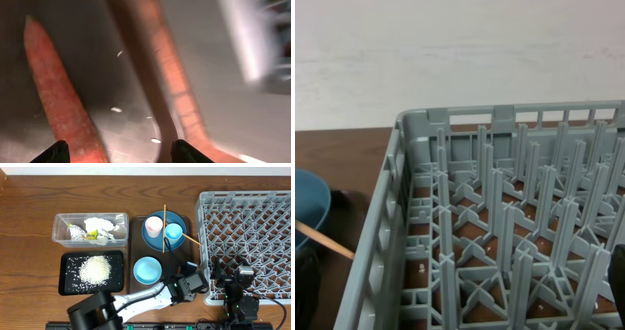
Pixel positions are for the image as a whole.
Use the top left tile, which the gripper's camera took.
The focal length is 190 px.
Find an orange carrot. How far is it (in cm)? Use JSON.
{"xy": [62, 107], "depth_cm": 10.8}
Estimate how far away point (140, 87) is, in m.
0.14
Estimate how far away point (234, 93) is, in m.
0.12
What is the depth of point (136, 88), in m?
0.14
